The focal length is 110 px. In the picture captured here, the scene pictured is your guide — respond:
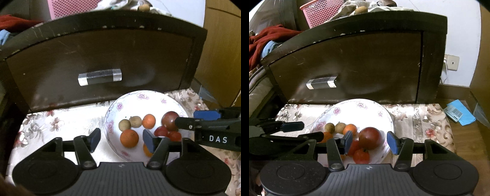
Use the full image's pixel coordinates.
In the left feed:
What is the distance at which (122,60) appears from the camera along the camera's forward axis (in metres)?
0.22

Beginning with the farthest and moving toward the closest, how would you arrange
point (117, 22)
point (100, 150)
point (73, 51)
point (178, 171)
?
point (100, 150) → point (73, 51) → point (117, 22) → point (178, 171)

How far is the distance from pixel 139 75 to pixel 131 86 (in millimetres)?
36

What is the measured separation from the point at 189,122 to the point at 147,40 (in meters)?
0.17

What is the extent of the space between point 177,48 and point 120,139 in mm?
237

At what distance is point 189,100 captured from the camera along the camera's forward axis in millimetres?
297

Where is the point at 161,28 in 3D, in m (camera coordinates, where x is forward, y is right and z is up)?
(0.177, 0.080, 0.152)

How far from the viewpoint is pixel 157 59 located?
0.762 feet

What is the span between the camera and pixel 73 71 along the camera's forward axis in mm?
214

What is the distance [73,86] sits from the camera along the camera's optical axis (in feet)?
0.79

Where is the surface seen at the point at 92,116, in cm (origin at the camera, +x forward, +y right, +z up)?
(26.3, -6.9, -2.9)

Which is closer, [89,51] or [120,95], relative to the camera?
[89,51]

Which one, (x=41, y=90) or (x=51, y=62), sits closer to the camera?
(x=51, y=62)

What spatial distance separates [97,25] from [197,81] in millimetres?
864

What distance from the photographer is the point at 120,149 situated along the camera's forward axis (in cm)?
19.1

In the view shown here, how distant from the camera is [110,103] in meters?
0.28

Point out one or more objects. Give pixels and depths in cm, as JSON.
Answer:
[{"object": "dark red fruit", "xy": [170, 121], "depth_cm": 20.5}, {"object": "white floral plate", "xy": [120, 105], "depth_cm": 26.1}, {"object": "drawer handle", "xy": [99, 77], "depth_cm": 21.9}]

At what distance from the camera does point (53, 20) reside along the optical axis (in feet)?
0.41
